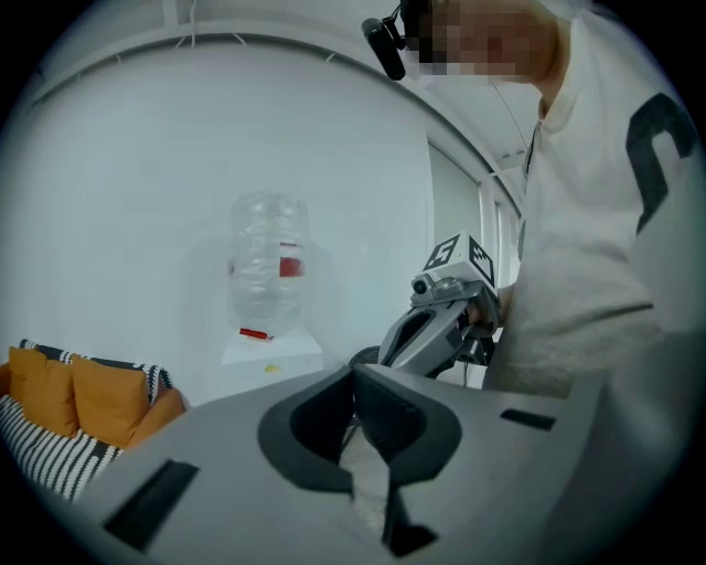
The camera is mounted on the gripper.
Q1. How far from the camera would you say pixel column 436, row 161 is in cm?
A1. 153.4 centimeters

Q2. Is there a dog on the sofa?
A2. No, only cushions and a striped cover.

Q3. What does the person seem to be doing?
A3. Using hand-held grippers, exact task unclear.

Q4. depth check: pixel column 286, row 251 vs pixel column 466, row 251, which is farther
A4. pixel column 286, row 251

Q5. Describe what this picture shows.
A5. A fisheye view past a gripper's dark jaws shows a person in a white top holding another gripper with a marker cube, with a big clear water bottle on a white stand and a sofa with orange cushions behind.

